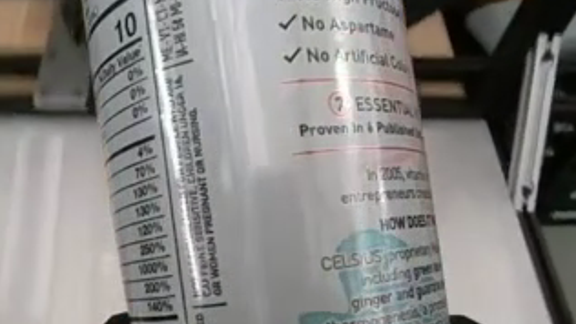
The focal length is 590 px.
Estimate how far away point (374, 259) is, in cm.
7.6
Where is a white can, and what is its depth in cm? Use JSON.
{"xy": [256, 84], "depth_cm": 7.6}
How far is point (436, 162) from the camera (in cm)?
55.9
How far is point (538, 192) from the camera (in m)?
0.69
